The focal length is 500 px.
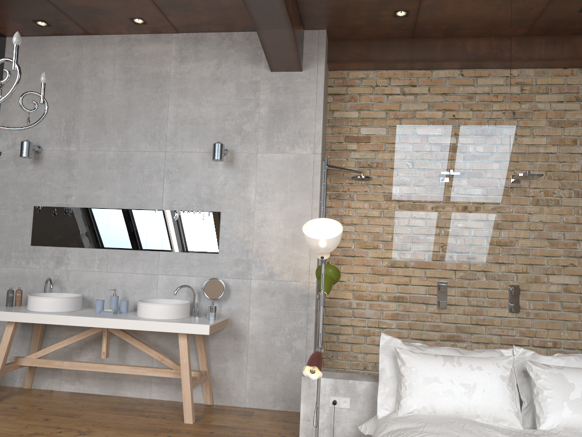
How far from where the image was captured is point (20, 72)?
2354 mm

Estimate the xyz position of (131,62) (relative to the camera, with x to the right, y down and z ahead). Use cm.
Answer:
(-152, -148, 478)

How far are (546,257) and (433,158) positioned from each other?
104cm

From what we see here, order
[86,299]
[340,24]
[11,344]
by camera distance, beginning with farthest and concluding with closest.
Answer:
[86,299] → [11,344] → [340,24]

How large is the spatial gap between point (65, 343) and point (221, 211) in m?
1.76

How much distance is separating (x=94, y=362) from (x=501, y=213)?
3.70 m

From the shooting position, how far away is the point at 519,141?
3610 millimetres

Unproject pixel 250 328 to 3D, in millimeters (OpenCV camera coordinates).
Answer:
(-351, 959, 4418)

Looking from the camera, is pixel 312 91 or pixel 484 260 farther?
pixel 312 91

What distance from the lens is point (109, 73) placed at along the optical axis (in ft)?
15.8

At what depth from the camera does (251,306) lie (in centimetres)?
443

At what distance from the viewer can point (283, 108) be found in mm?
4534

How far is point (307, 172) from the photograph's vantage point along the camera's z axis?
446 cm

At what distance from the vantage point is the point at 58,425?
147 inches

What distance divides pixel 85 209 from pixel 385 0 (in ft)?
10.5

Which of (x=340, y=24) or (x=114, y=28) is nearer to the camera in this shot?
(x=340, y=24)

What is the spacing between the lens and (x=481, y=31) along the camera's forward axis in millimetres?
3711

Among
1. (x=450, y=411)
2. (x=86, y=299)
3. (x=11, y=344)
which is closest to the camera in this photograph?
(x=450, y=411)

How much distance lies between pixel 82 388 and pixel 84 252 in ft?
4.04

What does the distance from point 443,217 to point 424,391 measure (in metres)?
1.27

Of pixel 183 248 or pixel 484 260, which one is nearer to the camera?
pixel 484 260

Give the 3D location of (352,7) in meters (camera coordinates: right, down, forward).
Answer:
(0.47, -1.62, 3.87)

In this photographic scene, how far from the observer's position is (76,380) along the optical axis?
4608 millimetres
